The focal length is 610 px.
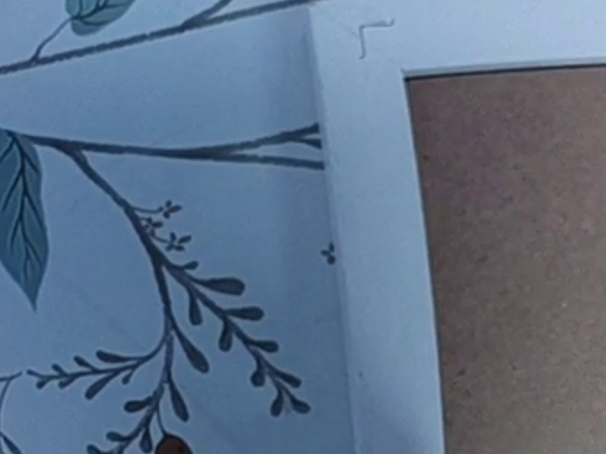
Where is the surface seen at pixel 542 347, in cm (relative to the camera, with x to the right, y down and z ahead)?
(4.5, 2.3, 10.8)

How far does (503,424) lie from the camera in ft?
0.351

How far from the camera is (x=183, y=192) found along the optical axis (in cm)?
11.8

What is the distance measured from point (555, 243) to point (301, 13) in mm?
68

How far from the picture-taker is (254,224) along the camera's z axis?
118 mm

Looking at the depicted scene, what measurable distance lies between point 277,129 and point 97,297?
0.161ft

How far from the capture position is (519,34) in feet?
0.345

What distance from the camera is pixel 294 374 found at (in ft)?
0.384

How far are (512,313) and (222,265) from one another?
5.6 centimetres

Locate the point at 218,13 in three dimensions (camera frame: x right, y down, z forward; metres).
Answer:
(-0.017, -0.044, 0.119)

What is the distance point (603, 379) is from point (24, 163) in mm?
125

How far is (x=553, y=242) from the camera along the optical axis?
0.108 meters

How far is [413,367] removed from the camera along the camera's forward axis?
0.103 meters

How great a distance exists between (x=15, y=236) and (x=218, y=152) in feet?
0.151

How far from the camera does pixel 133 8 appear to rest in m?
0.119

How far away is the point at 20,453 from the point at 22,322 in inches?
1.14

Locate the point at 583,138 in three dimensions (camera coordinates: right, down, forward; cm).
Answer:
(5.5, -1.7, 10.9)

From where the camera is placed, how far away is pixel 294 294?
0.386 feet
